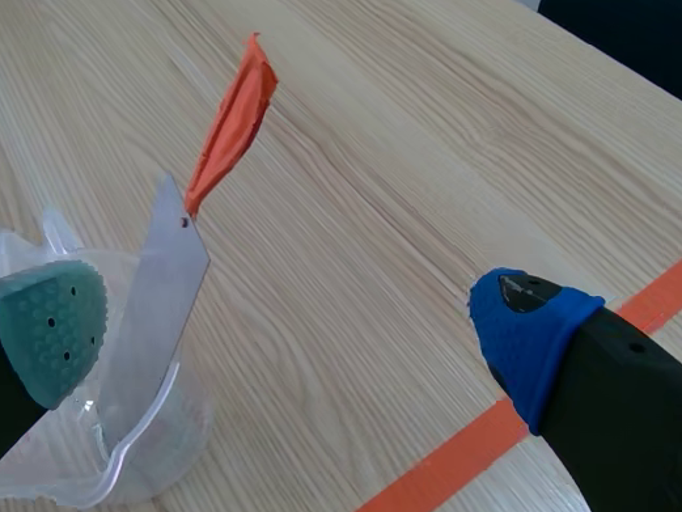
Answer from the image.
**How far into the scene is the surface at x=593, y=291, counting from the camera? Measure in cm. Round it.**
28 cm

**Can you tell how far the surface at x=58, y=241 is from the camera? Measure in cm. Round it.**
31 cm

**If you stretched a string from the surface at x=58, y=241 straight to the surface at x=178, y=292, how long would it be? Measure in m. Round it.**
0.19 m

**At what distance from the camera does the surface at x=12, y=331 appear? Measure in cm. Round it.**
9 cm

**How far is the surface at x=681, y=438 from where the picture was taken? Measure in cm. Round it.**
7 cm

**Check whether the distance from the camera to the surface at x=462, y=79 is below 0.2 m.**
no

